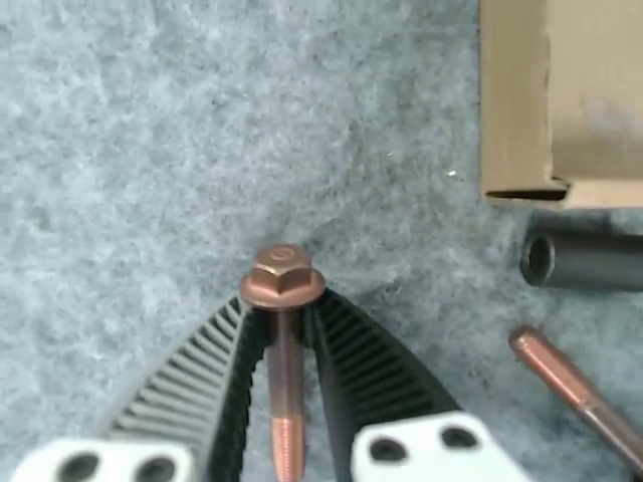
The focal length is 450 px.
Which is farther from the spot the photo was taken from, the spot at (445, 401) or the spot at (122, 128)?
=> the spot at (122, 128)
